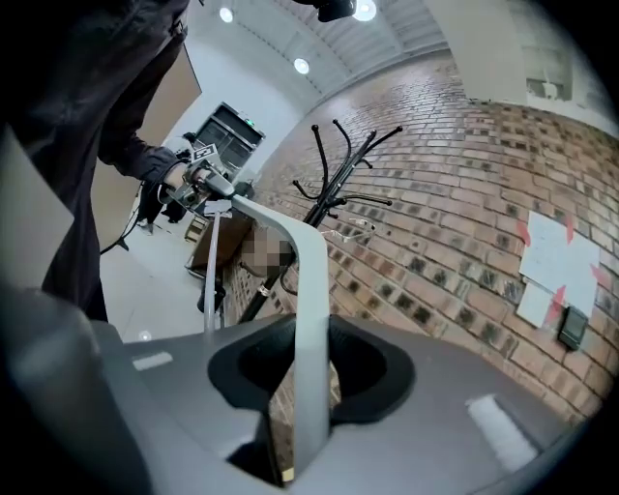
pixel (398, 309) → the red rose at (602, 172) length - Not in view.
pixel of the rack - (325, 199)
